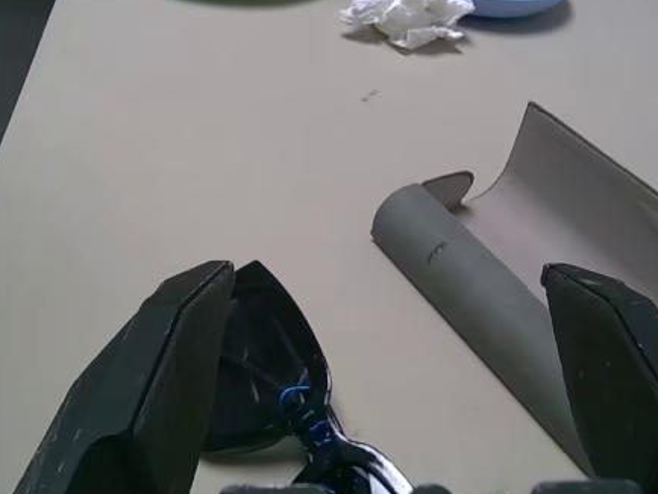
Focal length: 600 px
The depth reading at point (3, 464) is 17.5 centimeters.
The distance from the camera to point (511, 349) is 22.3 centimeters.
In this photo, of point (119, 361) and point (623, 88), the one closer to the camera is point (119, 361).
